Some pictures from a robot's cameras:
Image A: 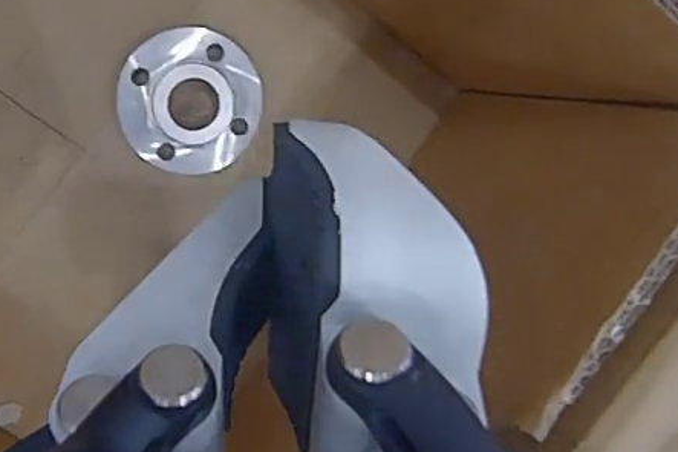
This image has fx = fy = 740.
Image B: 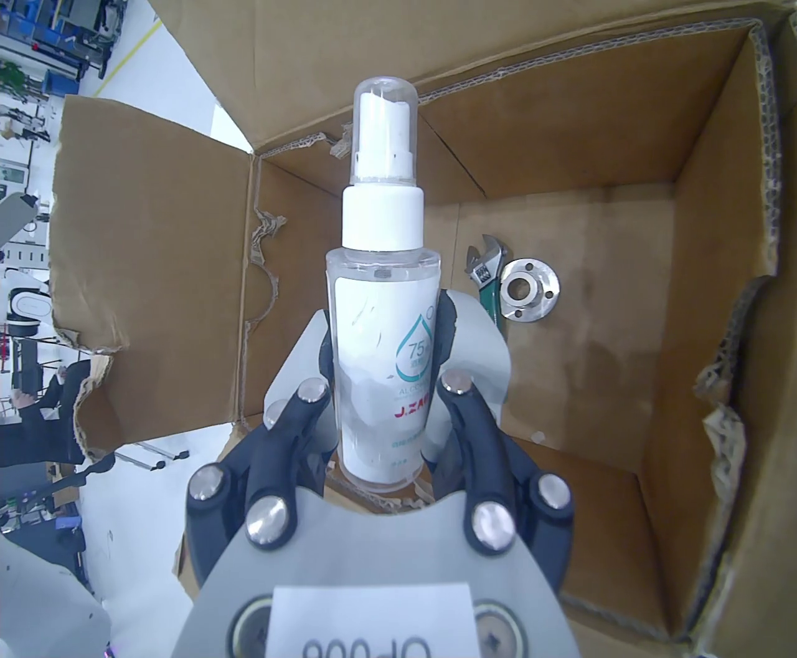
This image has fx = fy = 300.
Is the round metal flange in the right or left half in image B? right
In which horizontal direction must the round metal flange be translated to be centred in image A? right
